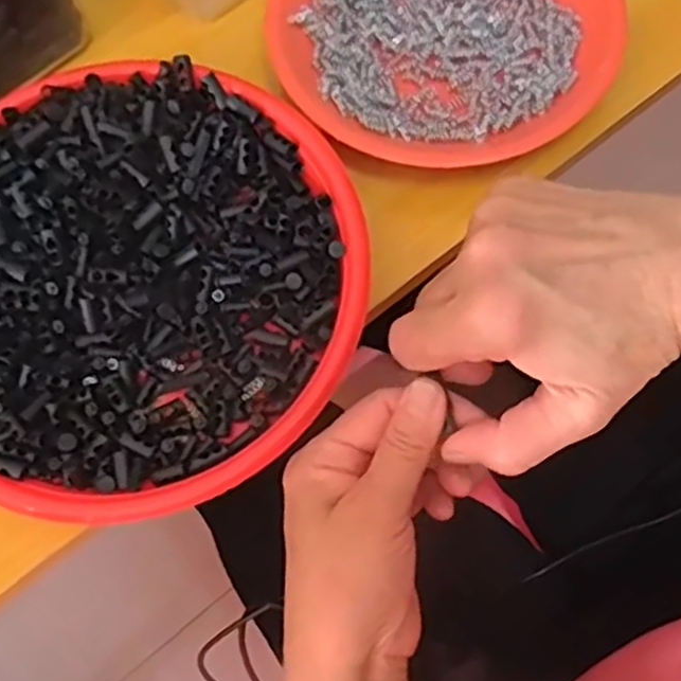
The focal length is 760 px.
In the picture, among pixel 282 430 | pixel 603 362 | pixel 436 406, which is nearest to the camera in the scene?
pixel 603 362

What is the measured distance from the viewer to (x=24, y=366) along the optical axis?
380 mm

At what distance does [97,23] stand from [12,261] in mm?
186

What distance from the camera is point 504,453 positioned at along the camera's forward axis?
27.1 centimetres

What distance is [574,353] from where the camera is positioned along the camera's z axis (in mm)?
257

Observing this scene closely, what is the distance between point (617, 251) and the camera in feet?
0.85

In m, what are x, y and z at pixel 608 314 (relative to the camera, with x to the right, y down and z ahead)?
(0.092, -0.009, 0.254)

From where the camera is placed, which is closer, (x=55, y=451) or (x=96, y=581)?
(x=55, y=451)

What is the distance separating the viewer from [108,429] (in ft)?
1.23

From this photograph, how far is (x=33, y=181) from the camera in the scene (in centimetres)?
40.2

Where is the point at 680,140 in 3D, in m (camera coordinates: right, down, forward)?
(0.503, -0.293, 1.113)

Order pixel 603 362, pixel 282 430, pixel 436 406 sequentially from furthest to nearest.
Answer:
pixel 282 430 > pixel 436 406 > pixel 603 362

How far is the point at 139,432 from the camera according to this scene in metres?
0.37

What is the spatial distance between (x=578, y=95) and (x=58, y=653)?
0.80 metres

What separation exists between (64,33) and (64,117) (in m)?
0.09

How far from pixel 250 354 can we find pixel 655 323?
20.2cm

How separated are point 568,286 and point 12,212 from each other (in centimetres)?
28.0

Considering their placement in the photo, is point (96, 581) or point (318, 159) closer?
point (318, 159)

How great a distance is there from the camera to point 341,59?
448mm

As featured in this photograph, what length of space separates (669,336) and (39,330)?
0.29 metres

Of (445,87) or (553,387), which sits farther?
(445,87)

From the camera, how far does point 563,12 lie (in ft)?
1.48

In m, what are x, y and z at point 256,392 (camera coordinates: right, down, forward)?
(-0.040, 0.027, 0.382)
